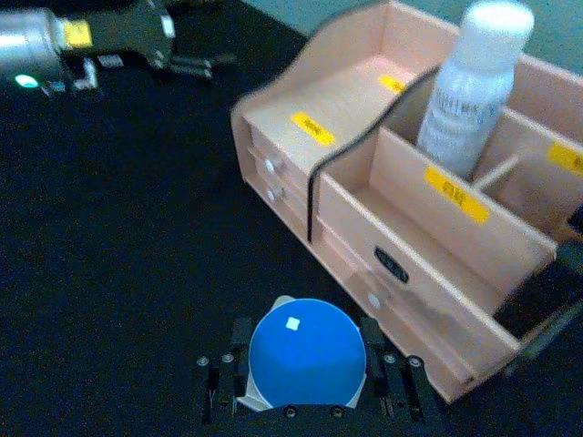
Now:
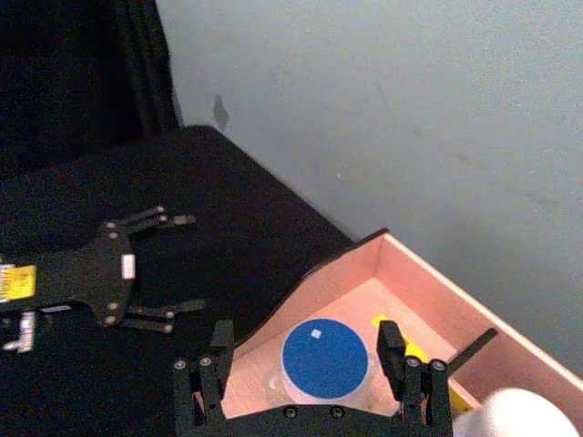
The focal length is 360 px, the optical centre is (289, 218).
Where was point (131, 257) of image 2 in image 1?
[169, 19]
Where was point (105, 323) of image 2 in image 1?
[155, 65]
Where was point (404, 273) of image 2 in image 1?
[407, 35]
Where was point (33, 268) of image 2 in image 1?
[86, 24]
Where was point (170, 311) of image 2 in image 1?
[208, 61]
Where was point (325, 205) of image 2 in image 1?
hidden
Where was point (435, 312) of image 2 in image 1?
[432, 62]
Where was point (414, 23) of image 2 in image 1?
out of view
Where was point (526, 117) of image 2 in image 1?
out of view
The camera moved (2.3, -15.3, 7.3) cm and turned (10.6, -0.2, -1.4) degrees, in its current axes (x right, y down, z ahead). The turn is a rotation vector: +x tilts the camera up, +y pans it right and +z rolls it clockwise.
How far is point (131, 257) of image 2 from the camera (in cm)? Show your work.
Match in image 1: (169, 19)
Lens distortion: small
Corrected for the turn = (169, 19) rotated by (-10.6, 0.2, 1.4) degrees = (183, 96)
Shift in y = 96 - 257 = -161 px
Pixels from centre = 96 - 218 = -122 px
Depth = (focal length · move down - pixels from centre · move ahead) / shift = (360 · (-15.3) - (-122) · 7.3) / (-161) = (-5508 - (-890.6)) / (-161) = -4617.4 / (-161) = 28.7 cm
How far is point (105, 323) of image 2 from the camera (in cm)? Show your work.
Match in image 1: (155, 65)
Lens distortion: small
Corrected for the turn = (155, 65) rotated by (-10.6, 0.2, 1.4) degrees = (167, 136)
Shift in y = 136 - 323 = -187 px
Pixels from centre = 136 - 218 = -82 px
Depth = (focal length · move down - pixels from centre · move ahead) / shift = (360 · (-15.3) - (-82) · 7.3) / (-187) = (-5508 - (-598.6)) / (-187) = -4909.4 / (-187) = 26.3 cm
